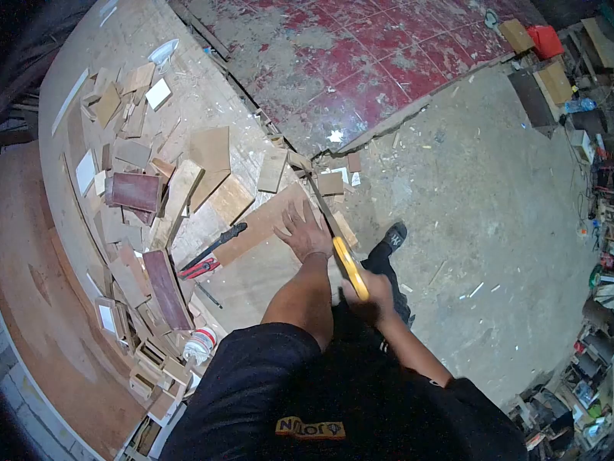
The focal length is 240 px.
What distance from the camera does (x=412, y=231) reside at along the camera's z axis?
1.300 m

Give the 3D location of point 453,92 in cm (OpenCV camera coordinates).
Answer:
(87.4, -87.3, 106.4)

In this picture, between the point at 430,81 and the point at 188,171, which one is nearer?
the point at 188,171

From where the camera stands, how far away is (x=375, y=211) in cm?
130.0

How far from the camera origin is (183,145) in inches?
23.32

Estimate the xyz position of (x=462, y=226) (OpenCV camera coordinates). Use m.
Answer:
(0.989, -0.035, 1.280)

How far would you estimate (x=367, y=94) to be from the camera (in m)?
1.053

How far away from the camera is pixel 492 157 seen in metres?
1.168

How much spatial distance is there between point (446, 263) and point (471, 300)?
44.7cm

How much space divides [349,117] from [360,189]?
40.6 centimetres

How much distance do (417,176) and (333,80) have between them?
0.714 metres

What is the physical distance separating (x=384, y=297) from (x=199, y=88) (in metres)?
0.739

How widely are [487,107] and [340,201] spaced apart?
1210 millimetres

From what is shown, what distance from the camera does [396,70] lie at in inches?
39.31

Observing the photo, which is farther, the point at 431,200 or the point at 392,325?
the point at 431,200

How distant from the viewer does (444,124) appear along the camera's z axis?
1137 mm

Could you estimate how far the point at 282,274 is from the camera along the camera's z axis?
61.7cm

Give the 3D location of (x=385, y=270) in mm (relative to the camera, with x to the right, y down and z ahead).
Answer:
(353, 178, 1017)

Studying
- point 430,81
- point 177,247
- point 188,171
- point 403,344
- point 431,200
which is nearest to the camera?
point 403,344

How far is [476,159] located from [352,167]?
2.766 ft

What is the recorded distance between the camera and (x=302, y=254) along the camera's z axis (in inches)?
22.54

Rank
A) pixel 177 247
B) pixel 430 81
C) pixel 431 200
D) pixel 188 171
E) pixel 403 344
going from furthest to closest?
pixel 431 200 > pixel 430 81 > pixel 177 247 > pixel 188 171 > pixel 403 344

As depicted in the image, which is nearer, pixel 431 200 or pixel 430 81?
pixel 430 81
